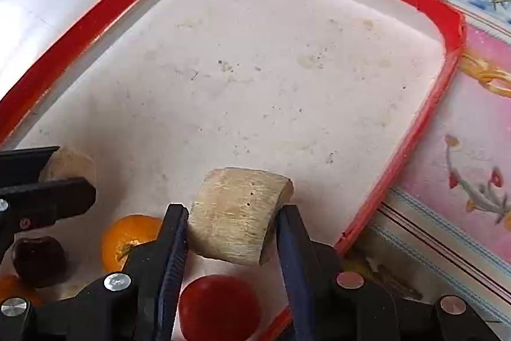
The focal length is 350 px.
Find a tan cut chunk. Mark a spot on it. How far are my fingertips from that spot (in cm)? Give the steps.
Where the fingertips would meet: pixel (233, 221), depth ≈ 12.9 cm
Tan cut chunk: pixel (235, 206), depth ≈ 11.1 cm
Forward = object depth - fingertip depth = 11.1 - 12.9 = -1.8 cm
Right of the fingertips ≈ 0.1 cm
Down from the fingertips ≈ -1.0 cm
Distance = √(forward² + right² + down²) = √((-1.8)² + 0.1² + (-1.0)²) = 2.1 cm
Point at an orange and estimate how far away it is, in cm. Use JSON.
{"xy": [136, 230], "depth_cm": 13.7}
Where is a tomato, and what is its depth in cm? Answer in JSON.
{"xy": [219, 307], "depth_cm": 11.8}
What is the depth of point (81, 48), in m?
0.221
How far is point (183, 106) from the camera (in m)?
0.195
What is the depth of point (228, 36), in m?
0.214
